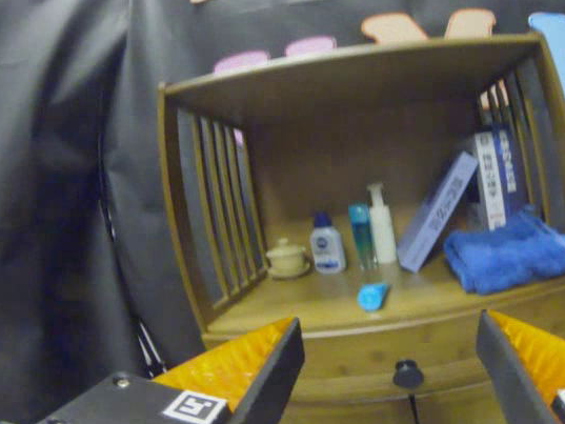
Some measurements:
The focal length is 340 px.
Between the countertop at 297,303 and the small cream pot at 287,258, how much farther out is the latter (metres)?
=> 0.162
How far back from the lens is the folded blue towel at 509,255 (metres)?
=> 0.372
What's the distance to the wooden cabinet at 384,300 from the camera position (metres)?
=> 0.473
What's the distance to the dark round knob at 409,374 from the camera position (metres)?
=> 0.381
